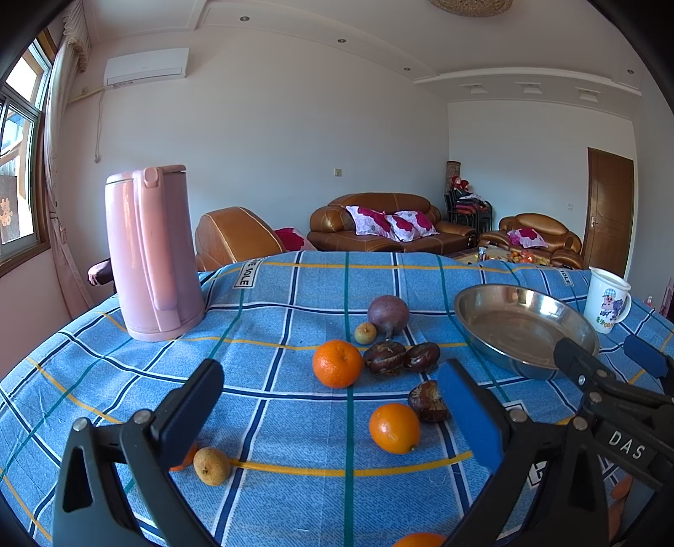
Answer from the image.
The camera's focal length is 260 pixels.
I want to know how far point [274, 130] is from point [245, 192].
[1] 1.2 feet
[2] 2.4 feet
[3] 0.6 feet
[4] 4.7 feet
2

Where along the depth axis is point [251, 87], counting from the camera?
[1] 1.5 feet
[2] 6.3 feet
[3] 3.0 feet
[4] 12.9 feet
2

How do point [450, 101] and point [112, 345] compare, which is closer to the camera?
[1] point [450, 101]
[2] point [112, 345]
2

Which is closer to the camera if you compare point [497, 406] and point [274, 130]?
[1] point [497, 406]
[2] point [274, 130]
1

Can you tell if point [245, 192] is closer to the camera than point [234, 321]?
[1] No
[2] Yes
1

